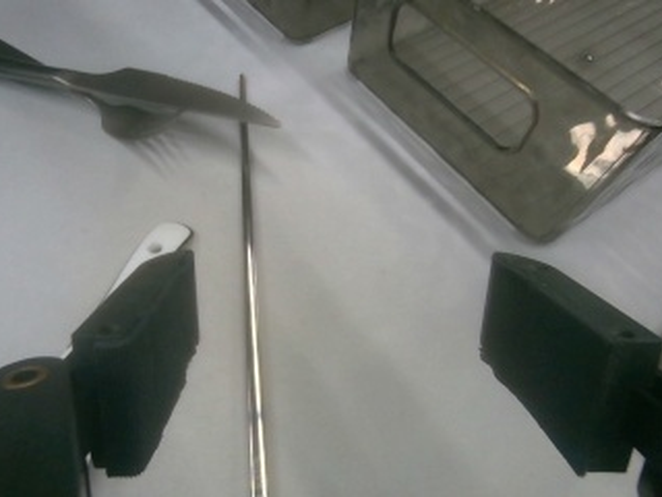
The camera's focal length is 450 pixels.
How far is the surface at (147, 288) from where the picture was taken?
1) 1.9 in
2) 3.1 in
2
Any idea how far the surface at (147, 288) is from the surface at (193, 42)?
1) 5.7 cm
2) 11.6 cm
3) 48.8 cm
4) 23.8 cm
4
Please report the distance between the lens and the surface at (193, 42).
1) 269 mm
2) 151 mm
1
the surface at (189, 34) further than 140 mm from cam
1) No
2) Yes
2
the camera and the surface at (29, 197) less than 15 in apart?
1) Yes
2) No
1
